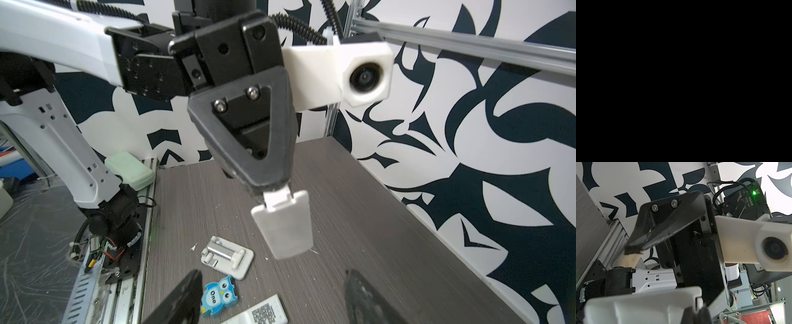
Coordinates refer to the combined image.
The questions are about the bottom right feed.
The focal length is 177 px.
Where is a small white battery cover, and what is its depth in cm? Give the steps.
Location: (640, 315)
Opposite edges: (584, 321), (702, 302)
Size in the image = sqrt((702 - 584)^2 + (321 - 302)^2) = 120 px
Real size: about 6.1 cm
Depth = focal length * real size / size in the image = 177 * 6.1 / 120 = 9.0 cm
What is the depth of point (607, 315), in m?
0.090
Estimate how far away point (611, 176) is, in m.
0.658
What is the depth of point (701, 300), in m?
0.097
